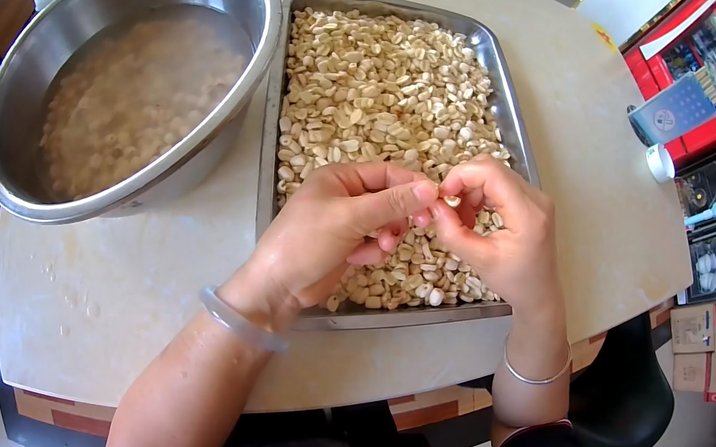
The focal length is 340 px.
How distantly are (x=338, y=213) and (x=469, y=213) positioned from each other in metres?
0.10

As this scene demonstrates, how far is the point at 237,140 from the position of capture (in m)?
0.29

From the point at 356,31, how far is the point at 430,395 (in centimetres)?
102.6

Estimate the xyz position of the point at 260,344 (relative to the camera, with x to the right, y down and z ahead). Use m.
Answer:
(-0.063, 0.079, 0.201)

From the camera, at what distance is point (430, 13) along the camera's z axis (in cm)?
39.2

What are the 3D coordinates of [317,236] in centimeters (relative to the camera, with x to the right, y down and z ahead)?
(-2.3, 0.7, 18.6)

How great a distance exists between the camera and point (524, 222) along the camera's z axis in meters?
0.18

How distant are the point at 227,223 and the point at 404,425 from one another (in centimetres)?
97.0

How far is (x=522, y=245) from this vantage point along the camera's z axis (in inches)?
7.43

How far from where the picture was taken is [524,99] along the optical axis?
419 millimetres

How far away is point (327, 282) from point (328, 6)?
1.179ft

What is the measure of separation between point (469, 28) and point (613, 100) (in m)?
0.38

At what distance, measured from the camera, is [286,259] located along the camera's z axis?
18.7cm

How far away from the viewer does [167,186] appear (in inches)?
10.62

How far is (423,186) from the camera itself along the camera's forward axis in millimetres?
204

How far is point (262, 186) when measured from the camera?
26.8cm

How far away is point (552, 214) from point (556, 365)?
156 mm

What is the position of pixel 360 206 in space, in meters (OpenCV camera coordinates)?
(0.001, -0.010, 0.193)
